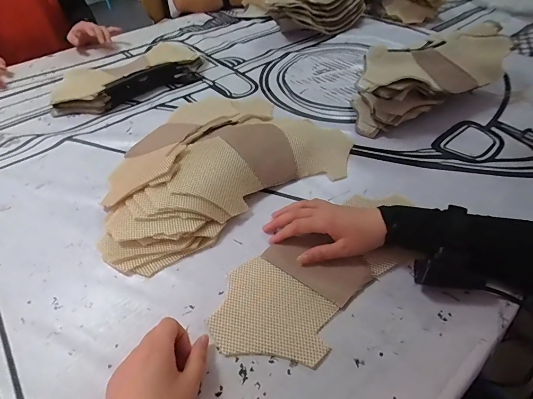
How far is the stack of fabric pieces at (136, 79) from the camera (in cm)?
76.3
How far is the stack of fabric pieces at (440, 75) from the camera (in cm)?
67.8
